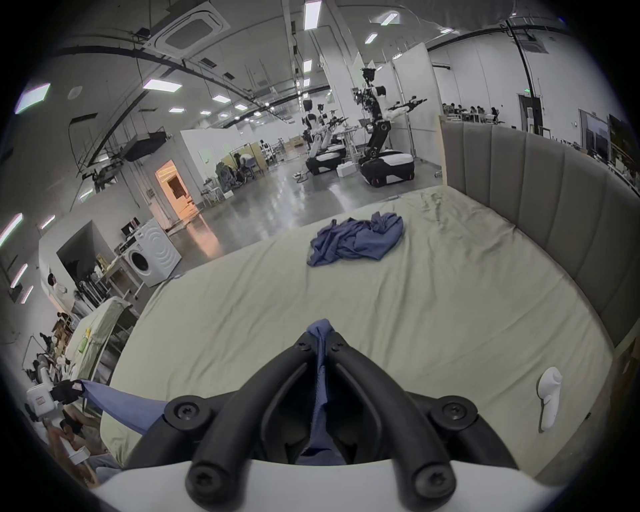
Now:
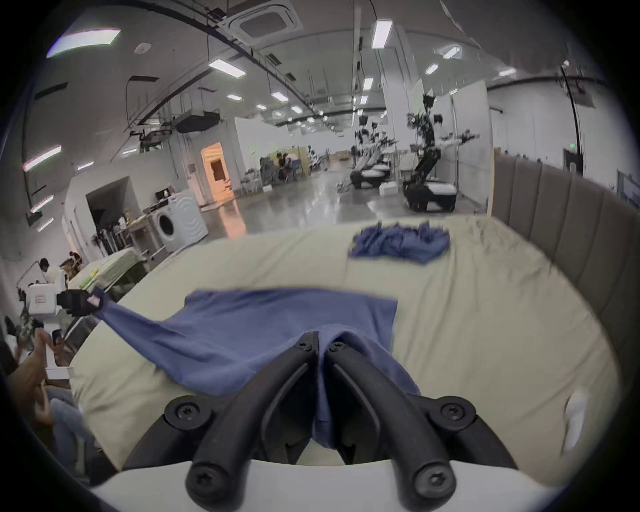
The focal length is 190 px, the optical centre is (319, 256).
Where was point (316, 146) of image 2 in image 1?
[268, 138]
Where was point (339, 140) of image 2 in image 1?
[290, 126]
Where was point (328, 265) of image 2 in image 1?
[290, 280]
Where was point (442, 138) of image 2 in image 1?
[389, 109]
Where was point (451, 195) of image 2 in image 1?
[409, 163]
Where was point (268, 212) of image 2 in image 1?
[236, 218]
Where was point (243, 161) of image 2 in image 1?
[198, 172]
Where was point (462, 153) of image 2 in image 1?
[413, 118]
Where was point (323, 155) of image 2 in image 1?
[277, 146]
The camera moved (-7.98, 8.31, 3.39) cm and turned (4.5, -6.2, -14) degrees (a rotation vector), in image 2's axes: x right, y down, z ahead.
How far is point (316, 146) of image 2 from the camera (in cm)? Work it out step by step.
Same point in image 1: (268, 138)
Lens distortion: too large to triangulate
Estimated depth ~ 637.2 cm
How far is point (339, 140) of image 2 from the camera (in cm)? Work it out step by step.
Same point in image 1: (290, 126)
Lens distortion: too large to triangulate
Estimated depth ~ 621.5 cm
